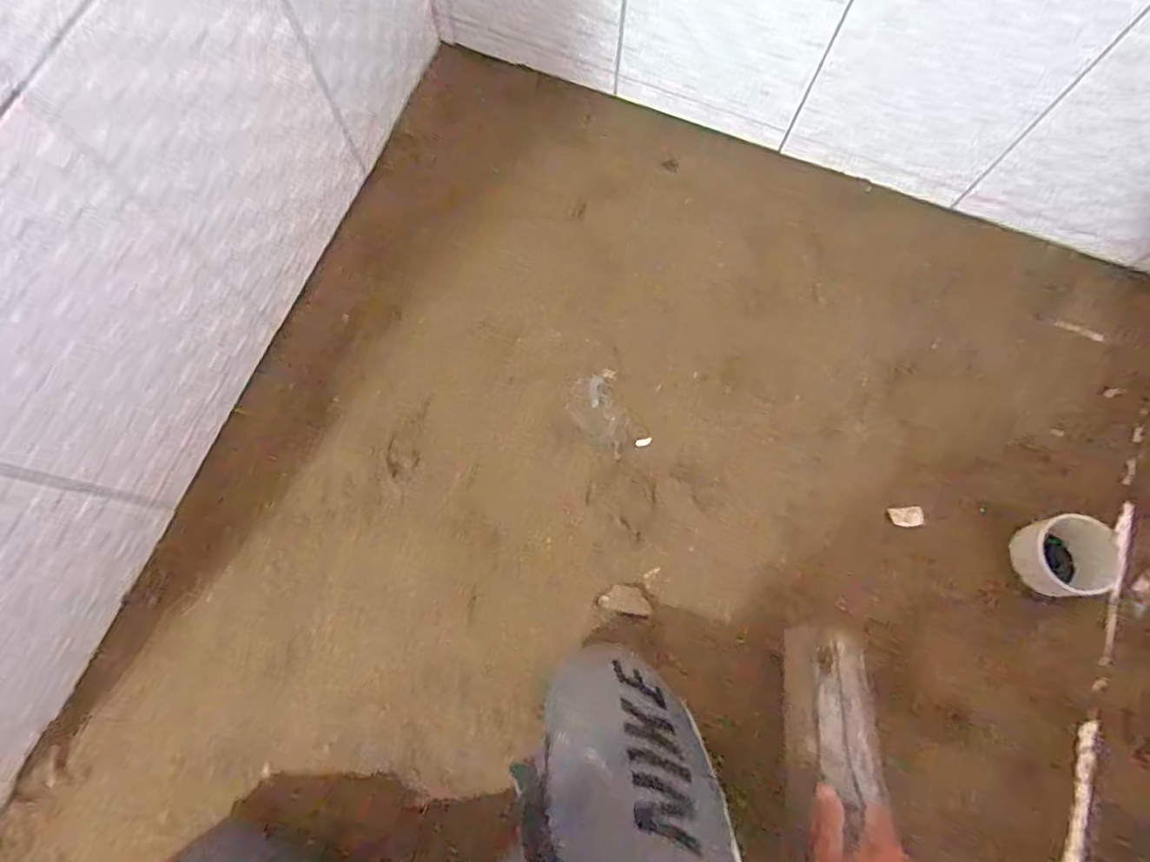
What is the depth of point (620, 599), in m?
0.759
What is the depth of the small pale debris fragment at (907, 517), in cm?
78.8
